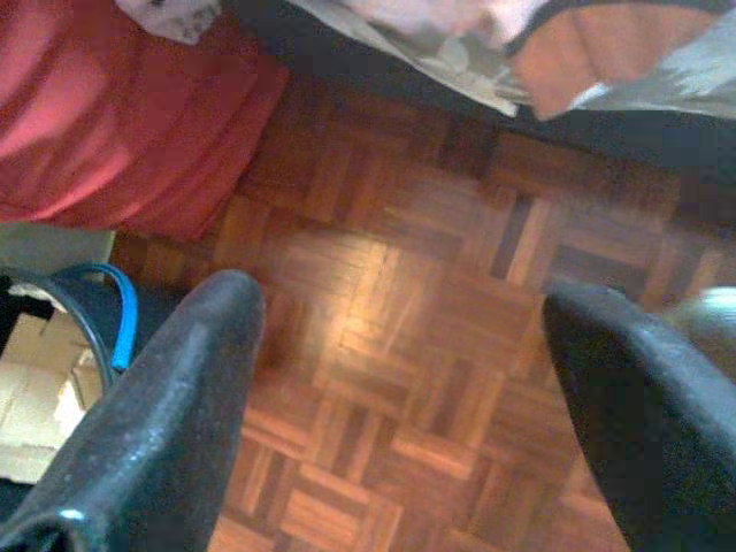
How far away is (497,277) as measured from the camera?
2.084 ft

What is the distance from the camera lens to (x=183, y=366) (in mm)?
64

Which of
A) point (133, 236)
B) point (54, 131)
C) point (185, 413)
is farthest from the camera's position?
point (133, 236)

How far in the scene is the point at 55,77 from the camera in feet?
1.263

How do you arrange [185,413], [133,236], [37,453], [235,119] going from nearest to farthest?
1. [185,413]
2. [37,453]
3. [235,119]
4. [133,236]

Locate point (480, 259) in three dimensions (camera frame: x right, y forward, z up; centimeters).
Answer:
(15.1, 63.7, 2.4)

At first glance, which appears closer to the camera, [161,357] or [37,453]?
[161,357]

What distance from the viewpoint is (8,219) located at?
442 millimetres

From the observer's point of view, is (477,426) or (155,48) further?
(477,426)

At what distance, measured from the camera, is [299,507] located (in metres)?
0.714

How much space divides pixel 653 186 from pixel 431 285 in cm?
31.6

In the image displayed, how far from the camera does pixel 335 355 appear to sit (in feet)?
2.226

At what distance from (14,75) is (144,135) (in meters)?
0.151

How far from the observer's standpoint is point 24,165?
1.343 feet

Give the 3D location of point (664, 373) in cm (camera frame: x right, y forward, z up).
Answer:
(4.1, 6.4, -1.3)

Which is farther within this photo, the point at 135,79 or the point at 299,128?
the point at 299,128

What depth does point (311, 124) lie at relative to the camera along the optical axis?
2.154 feet

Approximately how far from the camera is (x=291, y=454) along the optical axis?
0.704 meters

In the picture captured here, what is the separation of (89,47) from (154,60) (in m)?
0.074

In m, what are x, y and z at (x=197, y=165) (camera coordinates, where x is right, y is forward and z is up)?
(-0.232, 0.622, 0.150)

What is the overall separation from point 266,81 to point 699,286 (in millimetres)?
642

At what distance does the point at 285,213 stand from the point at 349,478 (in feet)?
1.328
